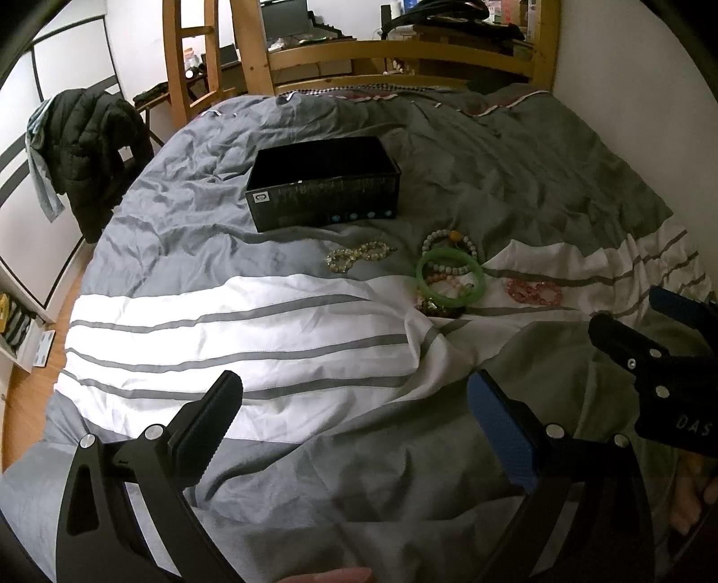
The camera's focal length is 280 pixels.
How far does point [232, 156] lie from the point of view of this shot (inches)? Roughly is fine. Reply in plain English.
The depth of point [232, 156] is 16 in.
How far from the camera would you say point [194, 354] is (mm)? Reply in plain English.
The distance from the camera to point [194, 354] is 244 mm.
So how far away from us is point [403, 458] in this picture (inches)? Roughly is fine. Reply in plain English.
Looking through the camera, point [403, 458] is about 7 in away.
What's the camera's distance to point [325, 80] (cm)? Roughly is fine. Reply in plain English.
From where the picture was taken, point [325, 80] is about 76 cm away.
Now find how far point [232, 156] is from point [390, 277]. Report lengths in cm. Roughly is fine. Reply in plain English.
Point [232, 156] lies at a distance from point [390, 277] of about 37 cm.
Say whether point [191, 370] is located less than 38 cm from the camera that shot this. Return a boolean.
True
